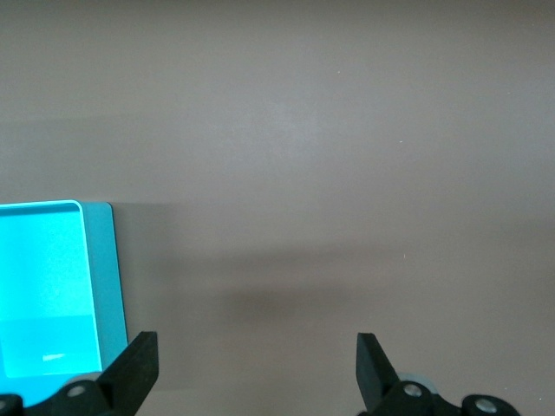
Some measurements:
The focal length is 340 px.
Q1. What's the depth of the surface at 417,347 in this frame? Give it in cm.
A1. 58.1

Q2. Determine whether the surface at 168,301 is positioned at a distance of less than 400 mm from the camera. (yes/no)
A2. no

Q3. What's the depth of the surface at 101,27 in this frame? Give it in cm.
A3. 52.3

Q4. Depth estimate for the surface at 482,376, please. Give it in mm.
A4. 587

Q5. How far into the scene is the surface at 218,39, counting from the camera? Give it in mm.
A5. 526

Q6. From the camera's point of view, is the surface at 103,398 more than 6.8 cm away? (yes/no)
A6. yes

